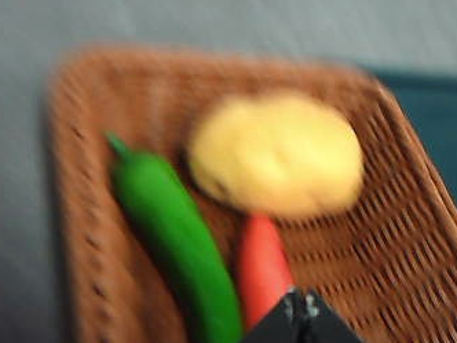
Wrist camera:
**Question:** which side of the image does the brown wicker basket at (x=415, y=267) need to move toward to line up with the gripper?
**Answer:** left

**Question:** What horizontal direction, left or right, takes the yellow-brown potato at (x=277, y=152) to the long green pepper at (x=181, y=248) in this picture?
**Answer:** left

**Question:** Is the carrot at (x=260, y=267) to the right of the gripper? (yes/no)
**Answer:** no

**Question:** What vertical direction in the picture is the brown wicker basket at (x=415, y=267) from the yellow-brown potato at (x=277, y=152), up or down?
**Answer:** down

